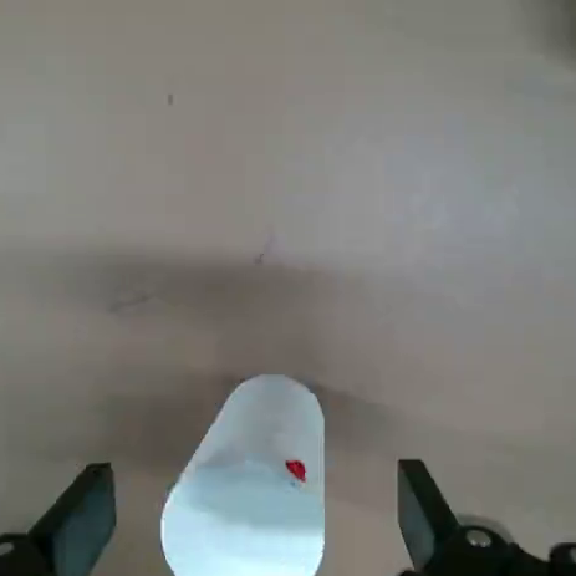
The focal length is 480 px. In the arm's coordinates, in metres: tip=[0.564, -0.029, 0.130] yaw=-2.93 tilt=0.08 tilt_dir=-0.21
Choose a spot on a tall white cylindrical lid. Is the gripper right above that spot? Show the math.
Tall white cylindrical lid: at (241, 520)
Spot straight below the gripper: (284, 384)
Error right in the picture ≈ -0.008 m
Error up in the picture ≈ -0.025 m
Picture right, in the arm's axes = (cos(yaw), sin(yaw)) = (cos(-2.93), sin(-2.93)) = (-0.978, -0.210)
Picture up, in the arm's axes = (-sin(yaw), cos(yaw)) = (0.210, -0.978)
Move = error right * picture right + error up * picture up = -0.008 * (-0.978, -0.210) + (-0.025) * (0.210, -0.978) = (0.003, 0.026) m
Target = tip + move = (0.564, -0.029) + (0.003, 0.026) = (0.567, -0.003) m
Distance to move = sqrt(0.003^2 + 0.026^2) = 0.026 m
Lined up (within 0.02 m)? 0.026 >= 0.02, so no
